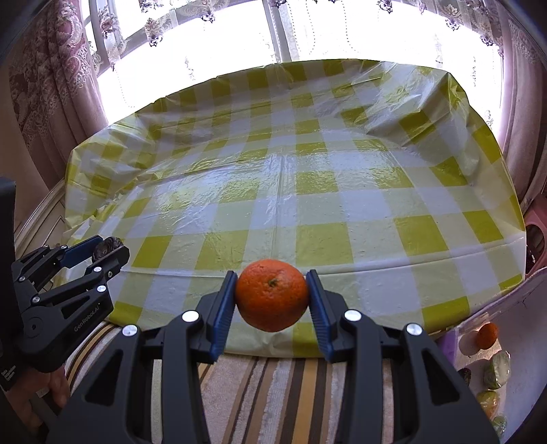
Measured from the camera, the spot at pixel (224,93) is 526 millimetres away.
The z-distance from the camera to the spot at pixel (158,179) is 419 millimetres.
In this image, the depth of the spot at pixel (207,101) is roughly 538 millimetres.
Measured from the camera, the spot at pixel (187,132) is 528 millimetres away.
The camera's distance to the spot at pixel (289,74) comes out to 488 millimetres.
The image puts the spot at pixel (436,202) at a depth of 215 millimetres.
